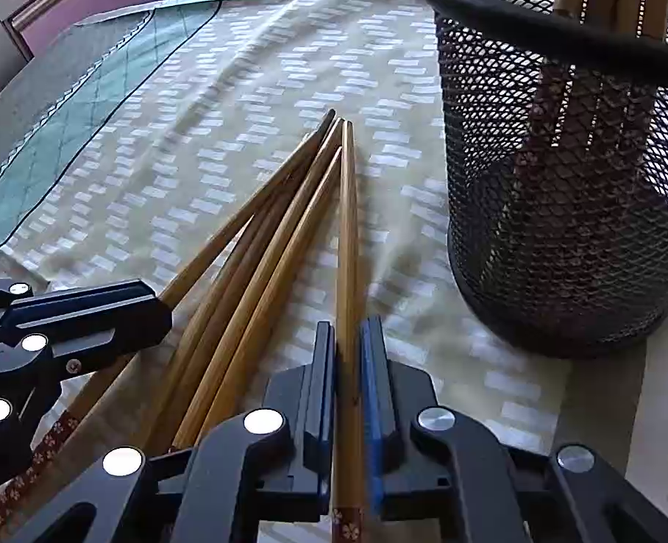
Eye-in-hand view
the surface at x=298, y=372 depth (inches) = 4
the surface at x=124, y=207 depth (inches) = 8
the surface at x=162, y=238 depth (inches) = 7
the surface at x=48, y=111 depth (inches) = 11
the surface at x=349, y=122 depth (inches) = 7
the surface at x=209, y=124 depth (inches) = 9
